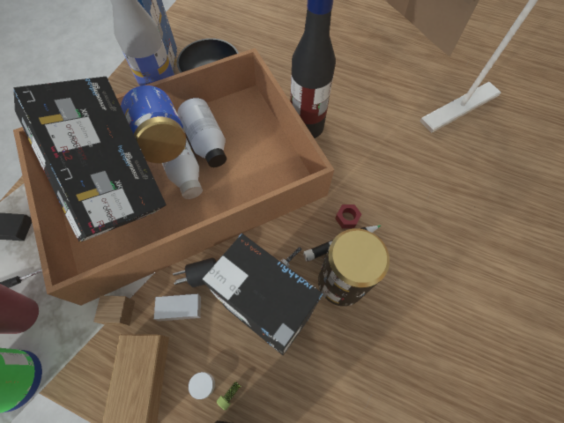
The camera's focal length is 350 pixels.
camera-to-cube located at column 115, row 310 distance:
43.2 centimetres
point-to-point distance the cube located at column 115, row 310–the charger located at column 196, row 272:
10.8 centimetres
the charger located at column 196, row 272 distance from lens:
44.8 centimetres
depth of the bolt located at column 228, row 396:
41.1 centimetres
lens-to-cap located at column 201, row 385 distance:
41.0 centimetres
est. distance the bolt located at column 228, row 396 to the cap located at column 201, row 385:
3.5 centimetres
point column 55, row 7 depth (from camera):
163.8 centimetres
